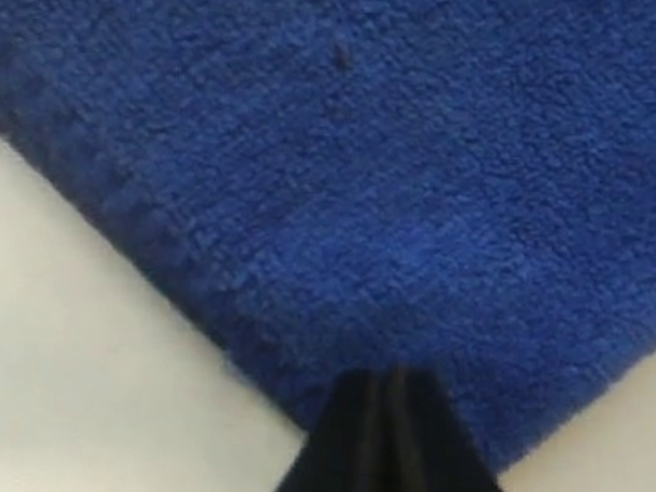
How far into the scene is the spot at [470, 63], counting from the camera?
4.8 inches
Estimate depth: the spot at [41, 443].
4.8 inches
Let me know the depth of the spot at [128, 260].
4.7 inches
